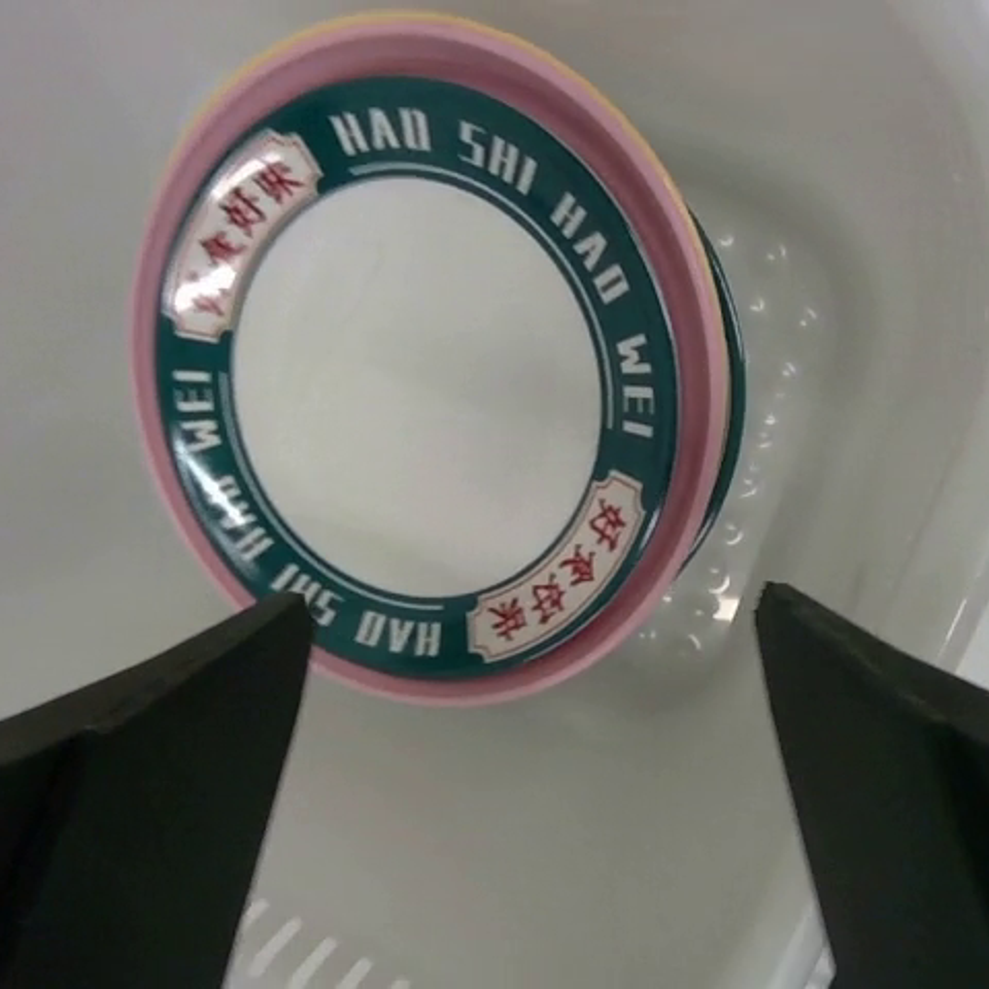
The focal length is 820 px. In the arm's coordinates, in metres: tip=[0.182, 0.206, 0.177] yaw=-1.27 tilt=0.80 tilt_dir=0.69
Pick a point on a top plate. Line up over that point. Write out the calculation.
Top plate: at (437, 351)
Where the gripper would land: (655, 525)
Error right in the image: about -0.080 m
Error up in the image: about 0.051 m
Image right, in the arm's axes = (cos(yaw), sin(yaw)) = (cos(-1.27), sin(-1.27)) = (0.296, -0.955)
Image up, in the arm's axes = (-sin(yaw), cos(yaw)) = (0.955, 0.296)
Move = error right * image right + error up * image up = -0.080 * (0.296, -0.955) + 0.051 * (0.955, 0.296) = (0.025, 0.091) m
Target = tip + move = (0.182, 0.206) + (0.025, 0.091) = (0.207, 0.297) m
Distance to move = sqrt(0.025^2 + 0.091^2) = 0.094 m
Lined up before the move (within 0.02 m)? 0.094 >= 0.02, so no
